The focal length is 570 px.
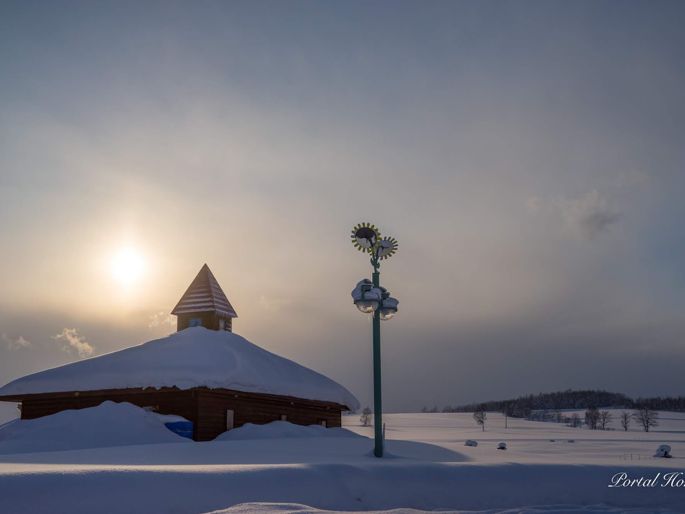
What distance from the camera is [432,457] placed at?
1549 cm

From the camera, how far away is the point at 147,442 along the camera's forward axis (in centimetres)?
1883

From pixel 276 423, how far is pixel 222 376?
3.13m

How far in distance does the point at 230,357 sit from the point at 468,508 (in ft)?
52.7

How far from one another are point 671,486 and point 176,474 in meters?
8.58

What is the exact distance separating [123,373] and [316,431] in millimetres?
7959

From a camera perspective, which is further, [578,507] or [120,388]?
[120,388]

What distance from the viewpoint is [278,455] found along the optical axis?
14.4 meters

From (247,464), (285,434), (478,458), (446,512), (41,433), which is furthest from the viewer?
(285,434)

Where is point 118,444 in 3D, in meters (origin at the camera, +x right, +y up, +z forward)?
(-7.04, -5.93, 18.21)

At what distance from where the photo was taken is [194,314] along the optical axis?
110ft

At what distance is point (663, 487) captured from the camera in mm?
10112

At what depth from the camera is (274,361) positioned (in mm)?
27250

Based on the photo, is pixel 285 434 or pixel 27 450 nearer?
pixel 27 450

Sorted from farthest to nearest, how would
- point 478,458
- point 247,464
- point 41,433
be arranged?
point 41,433
point 478,458
point 247,464

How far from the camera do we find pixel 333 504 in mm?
8800

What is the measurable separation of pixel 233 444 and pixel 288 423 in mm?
6744

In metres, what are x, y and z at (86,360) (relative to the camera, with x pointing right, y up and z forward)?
(-11.01, -4.48, 24.93)

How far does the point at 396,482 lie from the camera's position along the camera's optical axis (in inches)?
384

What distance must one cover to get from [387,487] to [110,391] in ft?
52.8

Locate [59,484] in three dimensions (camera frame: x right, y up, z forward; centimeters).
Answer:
(-378, -304, 774)

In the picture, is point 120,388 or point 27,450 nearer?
point 27,450

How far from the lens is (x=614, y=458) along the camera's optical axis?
17.2 meters
